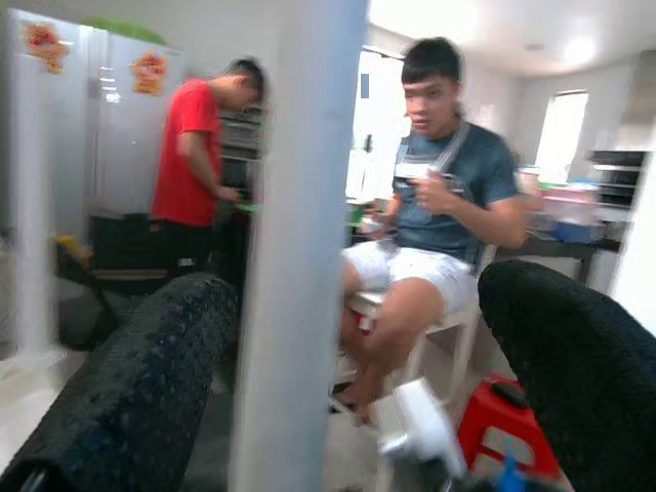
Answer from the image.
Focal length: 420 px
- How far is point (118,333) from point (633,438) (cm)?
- That's roughly 8.2cm.
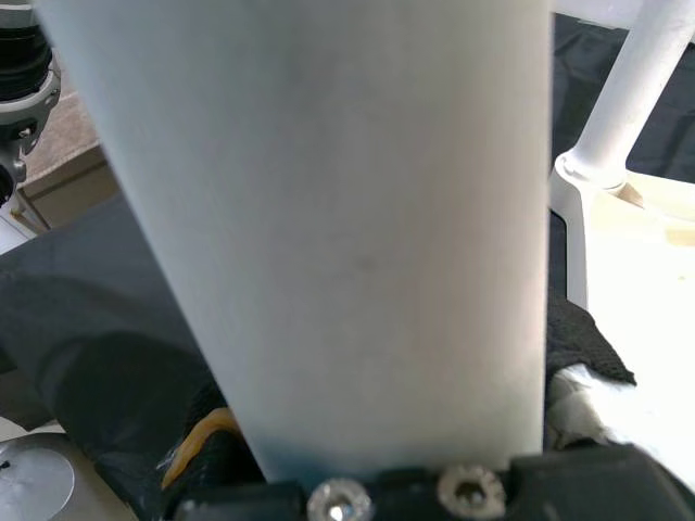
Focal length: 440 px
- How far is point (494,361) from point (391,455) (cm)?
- That's roughly 2.2cm.
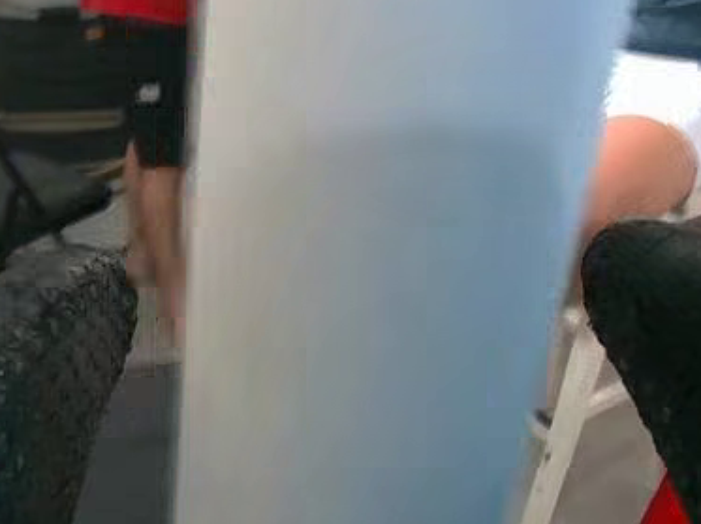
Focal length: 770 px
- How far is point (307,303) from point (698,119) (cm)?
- That's roughly 105.1cm.
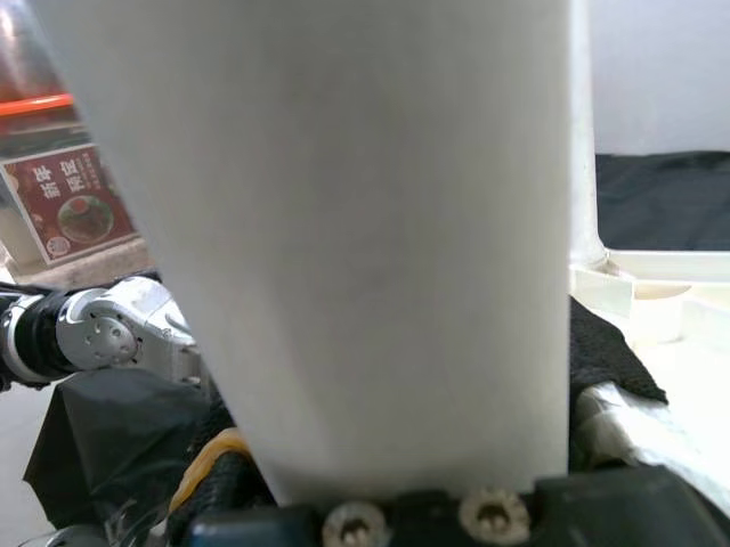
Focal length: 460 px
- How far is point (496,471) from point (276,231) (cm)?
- That's roughly 4.7cm.
